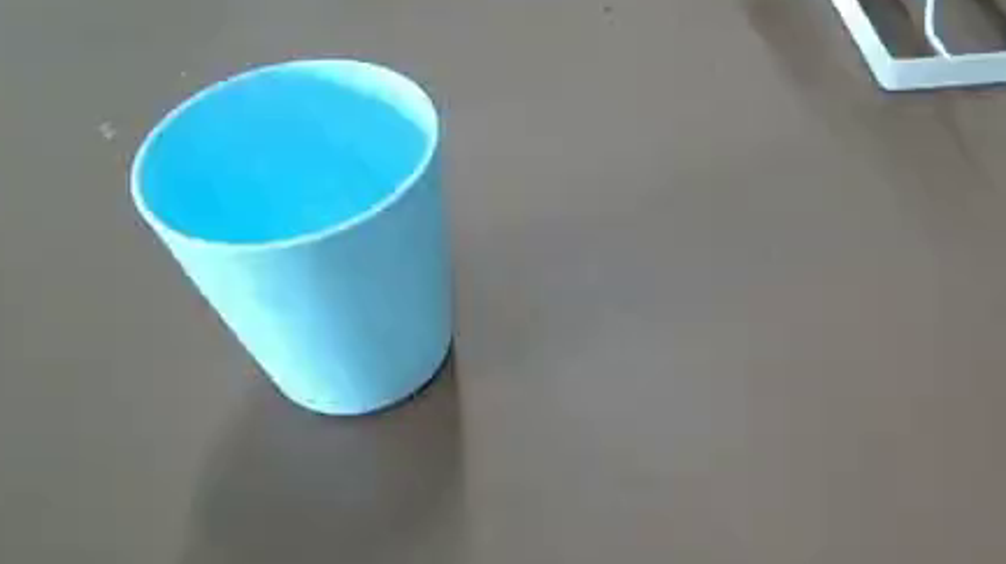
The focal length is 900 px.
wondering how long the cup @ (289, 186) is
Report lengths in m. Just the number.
0.098
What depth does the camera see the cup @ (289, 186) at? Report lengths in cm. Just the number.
27.1
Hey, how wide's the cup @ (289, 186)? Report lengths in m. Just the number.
0.067
